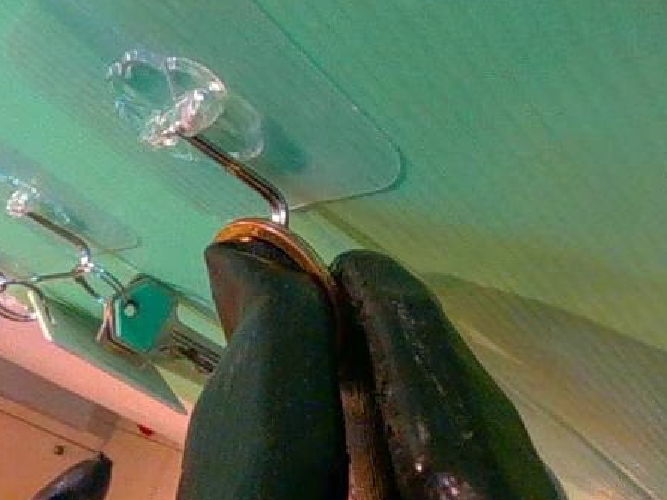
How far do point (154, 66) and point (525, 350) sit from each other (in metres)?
0.088

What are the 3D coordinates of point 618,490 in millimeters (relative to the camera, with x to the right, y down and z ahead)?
(84, 71, 190)

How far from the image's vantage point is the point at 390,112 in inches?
2.96

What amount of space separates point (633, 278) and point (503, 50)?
4.5 cm

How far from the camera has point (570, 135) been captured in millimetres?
68

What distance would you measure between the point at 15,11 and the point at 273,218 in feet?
0.171

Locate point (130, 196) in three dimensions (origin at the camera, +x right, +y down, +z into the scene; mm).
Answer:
(-46, -12, 130)

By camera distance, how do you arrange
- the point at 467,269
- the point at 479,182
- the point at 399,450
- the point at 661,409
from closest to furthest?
the point at 399,450 → the point at 479,182 → the point at 467,269 → the point at 661,409

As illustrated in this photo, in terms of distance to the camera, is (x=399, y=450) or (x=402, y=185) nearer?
(x=399, y=450)

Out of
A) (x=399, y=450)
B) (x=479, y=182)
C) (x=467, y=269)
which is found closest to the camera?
(x=399, y=450)

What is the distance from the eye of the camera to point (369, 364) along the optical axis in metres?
0.073

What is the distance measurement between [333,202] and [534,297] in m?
0.037

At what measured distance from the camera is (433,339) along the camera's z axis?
7.2cm

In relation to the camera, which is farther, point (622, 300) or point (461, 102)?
point (622, 300)

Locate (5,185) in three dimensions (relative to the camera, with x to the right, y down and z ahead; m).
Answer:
(-0.090, -0.018, 0.155)

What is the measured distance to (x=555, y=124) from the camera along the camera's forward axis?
68 mm

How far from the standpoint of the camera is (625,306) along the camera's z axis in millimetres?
97

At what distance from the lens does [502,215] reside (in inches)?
3.37

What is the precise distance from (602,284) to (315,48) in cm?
5.6

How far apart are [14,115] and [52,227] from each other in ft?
0.204

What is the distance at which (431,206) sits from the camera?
90 millimetres

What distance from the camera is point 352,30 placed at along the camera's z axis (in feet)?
0.214
